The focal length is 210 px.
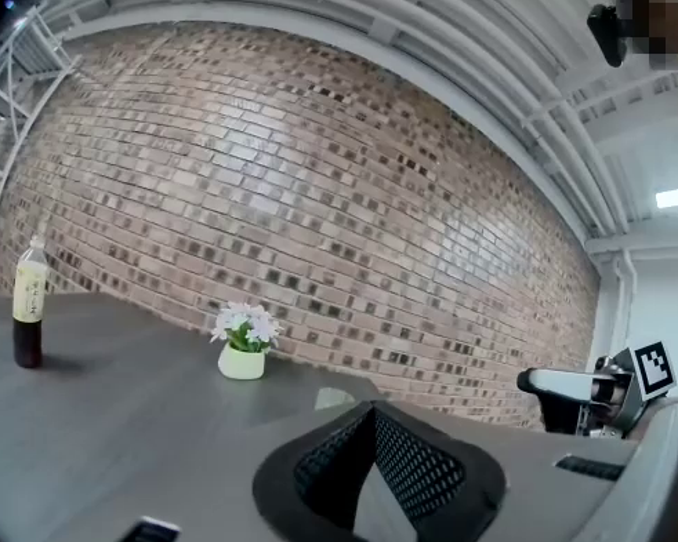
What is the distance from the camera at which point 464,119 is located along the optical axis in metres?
1.05

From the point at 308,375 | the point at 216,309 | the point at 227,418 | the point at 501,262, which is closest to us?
the point at 227,418

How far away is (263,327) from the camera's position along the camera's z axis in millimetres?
526

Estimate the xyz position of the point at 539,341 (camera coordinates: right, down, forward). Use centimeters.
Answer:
(149.0, 50.8, 107.0)

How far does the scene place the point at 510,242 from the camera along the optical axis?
1.04m

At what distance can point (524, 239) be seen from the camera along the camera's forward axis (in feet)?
3.54

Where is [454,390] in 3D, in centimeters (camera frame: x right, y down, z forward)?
(61.5, 65.5, 90.5)

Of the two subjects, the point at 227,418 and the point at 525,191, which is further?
the point at 525,191

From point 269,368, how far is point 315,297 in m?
0.31

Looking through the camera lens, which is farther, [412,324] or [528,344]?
[528,344]

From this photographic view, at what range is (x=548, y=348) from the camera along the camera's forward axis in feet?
3.61

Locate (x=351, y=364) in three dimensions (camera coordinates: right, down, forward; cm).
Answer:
(4.4, 39.4, 82.2)

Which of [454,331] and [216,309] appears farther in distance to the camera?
[454,331]

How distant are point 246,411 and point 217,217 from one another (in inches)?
27.15

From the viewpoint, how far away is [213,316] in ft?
2.44

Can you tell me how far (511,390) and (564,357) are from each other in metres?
0.93

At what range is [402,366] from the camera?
861 mm

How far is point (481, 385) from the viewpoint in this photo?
940 millimetres

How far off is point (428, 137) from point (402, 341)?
1.08 meters

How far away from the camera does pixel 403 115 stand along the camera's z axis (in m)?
0.96

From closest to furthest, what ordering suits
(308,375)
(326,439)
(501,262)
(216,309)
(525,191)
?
(326,439), (308,375), (216,309), (501,262), (525,191)

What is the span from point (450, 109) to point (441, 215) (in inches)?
30.73

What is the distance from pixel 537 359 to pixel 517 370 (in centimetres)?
30.1
